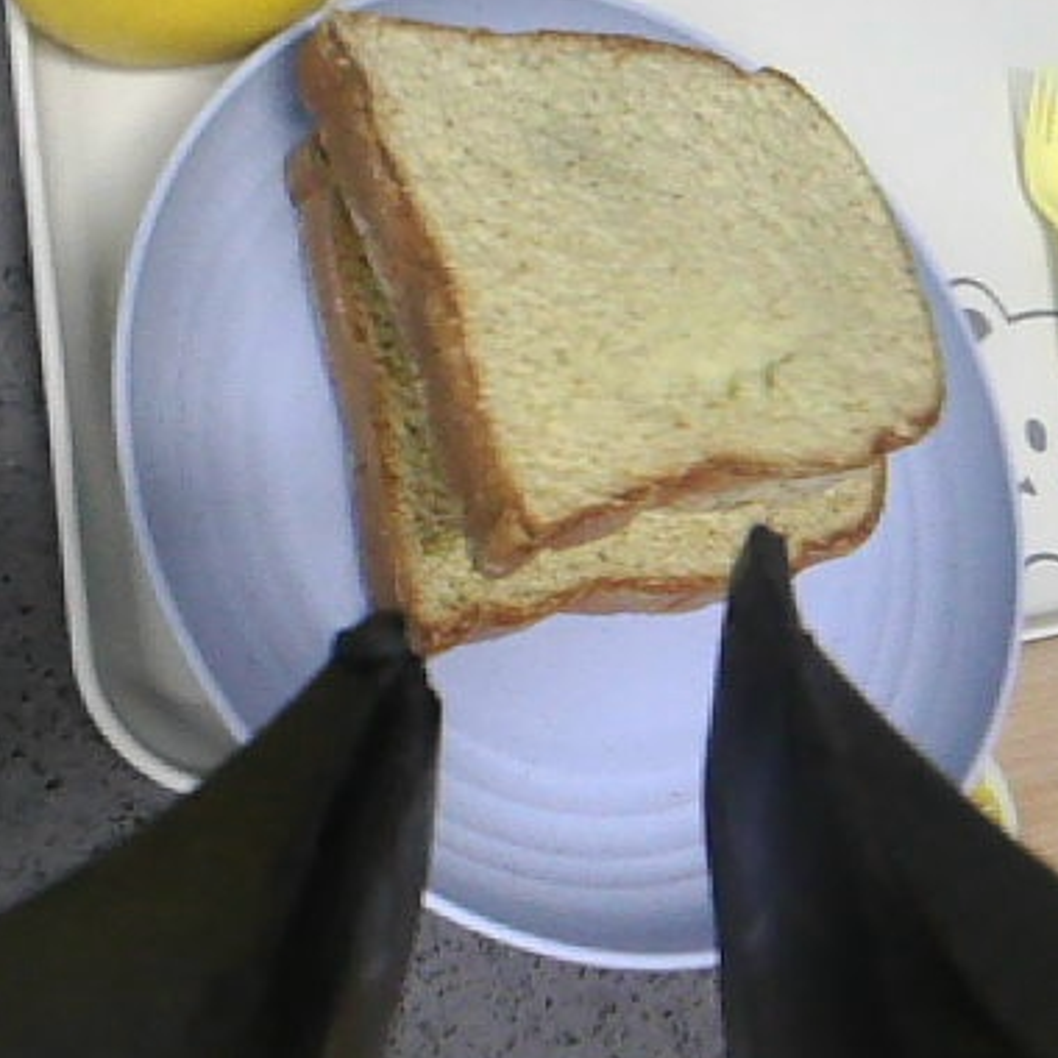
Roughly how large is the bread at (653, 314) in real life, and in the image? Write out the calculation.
Physical size ≈ 10.6 cm
Edge pixels: (563, 34), (712, 498)
Size in the image = sqrt((712 - 563)^2 + (498 - 34)^2) = 487 px
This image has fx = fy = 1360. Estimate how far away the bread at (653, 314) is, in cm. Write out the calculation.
Depth = focal length * physical size / size in the image = 1360 * 10.6 / 487 = 29.6 cm
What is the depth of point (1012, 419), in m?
0.419
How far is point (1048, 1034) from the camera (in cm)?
6.3
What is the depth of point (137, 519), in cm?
23.6
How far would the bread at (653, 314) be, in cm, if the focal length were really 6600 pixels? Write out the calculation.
Depth = focal length * physical size / size in the image = 6600 * 10.6 / 487 = 143.7 cm
